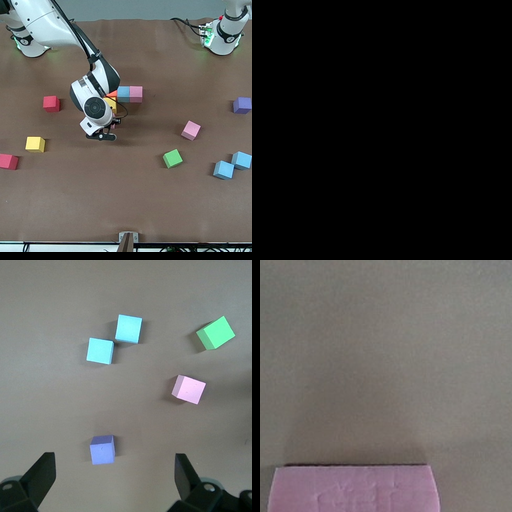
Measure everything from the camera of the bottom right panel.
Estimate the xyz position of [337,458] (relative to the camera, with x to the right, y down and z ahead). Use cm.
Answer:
(-1.9, 2.8, 18.5)

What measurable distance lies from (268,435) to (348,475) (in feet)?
0.12

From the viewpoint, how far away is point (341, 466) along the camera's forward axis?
18.6 centimetres

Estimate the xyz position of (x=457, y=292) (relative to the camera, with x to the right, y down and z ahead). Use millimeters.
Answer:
(25, -32, 165)

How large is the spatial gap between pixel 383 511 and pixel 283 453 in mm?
52

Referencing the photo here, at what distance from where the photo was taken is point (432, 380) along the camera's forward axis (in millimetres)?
175

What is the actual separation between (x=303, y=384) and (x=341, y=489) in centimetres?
4.1

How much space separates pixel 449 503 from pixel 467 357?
62mm

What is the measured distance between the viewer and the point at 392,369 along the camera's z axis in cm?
17.3

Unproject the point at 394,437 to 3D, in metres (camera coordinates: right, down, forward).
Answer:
(0.003, 0.020, 0.182)

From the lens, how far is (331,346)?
17.0cm

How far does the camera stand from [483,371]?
0.17 m

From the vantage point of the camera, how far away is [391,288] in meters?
0.16

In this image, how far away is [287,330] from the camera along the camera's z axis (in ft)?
0.55

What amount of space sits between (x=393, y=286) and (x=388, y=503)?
0.239ft

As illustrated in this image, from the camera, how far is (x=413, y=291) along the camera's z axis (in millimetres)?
164

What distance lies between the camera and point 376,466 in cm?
17.4
